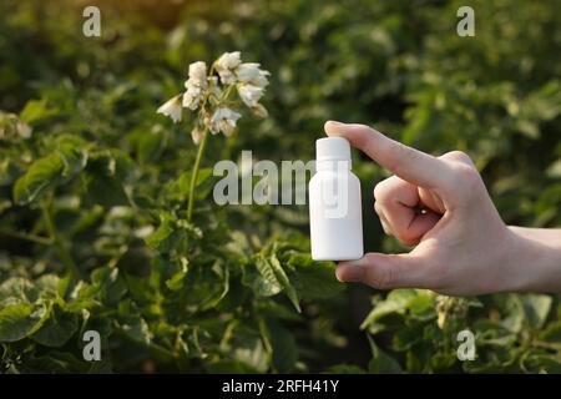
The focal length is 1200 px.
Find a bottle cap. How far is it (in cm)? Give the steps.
Location: (332, 149)
Opposite edges: (316, 149), (349, 150)
Size in the image = sqrt((349 - 316)^2 + (150 - 149)^2) = 33 px
Actual size ≈ 2.0 cm
Distance from the camera = focal length * actual size / size in the image = 1200 * 2.0 / 33 = 72.7 cm
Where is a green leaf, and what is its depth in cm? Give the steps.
Location: (393, 306)
Opposite edges: (360, 324), (425, 293)
Size in the image = sqrt((425 - 360)^2 + (324 - 293)^2) = 72 px
Actual size ≈ 5.1 cm
Distance from the camera = focal length * actual size / size in the image = 1200 * 5.1 / 72 = 85.0 cm
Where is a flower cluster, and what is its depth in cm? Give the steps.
Location: (218, 94)
Opposite edges: (172, 119), (267, 71)
Size in the image = sqrt((267 - 172)^2 + (119 - 71)^2) = 106 px
Actual size ≈ 6.9 cm
Distance from the camera = focal length * actual size / size in the image = 1200 * 6.9 / 106 = 78.1 cm
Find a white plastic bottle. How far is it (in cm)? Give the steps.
Location: (334, 203)
Opposite edges: (332, 137), (338, 259)
Size in the image = sqrt((338 - 332)^2 + (259 - 137)^2) = 122 px
Actual size ≈ 7.2 cm
Distance from the camera = focal length * actual size / size in the image = 1200 * 7.2 / 122 = 70.8 cm
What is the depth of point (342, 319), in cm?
114.0
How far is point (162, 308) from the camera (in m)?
0.86
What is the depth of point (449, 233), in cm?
70.4
